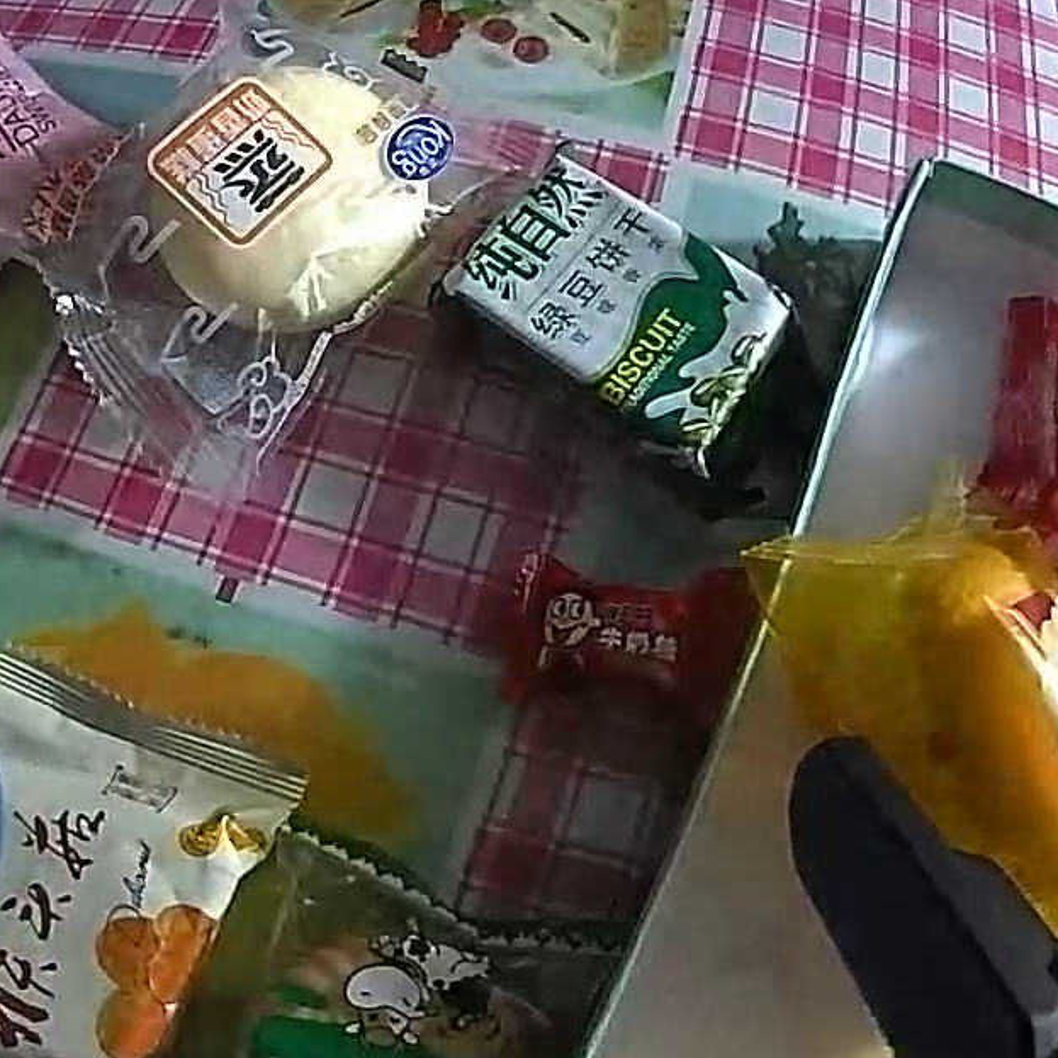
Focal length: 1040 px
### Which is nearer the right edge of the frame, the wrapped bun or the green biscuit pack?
the green biscuit pack

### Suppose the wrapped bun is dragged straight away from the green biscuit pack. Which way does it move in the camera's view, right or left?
left

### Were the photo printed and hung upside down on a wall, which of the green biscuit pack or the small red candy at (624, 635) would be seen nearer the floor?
the green biscuit pack

